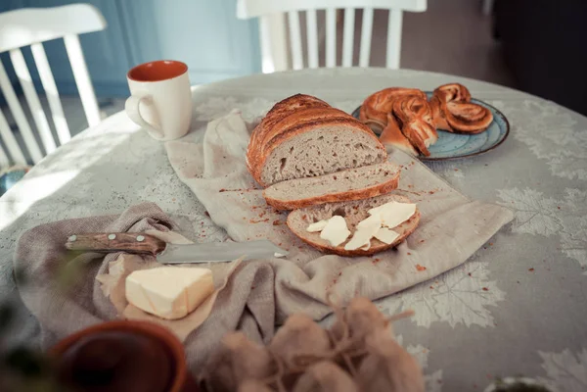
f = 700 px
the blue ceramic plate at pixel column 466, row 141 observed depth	100.2 cm.
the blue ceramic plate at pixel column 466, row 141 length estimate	21.9 cm.
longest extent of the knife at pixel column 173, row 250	25.1 cm.
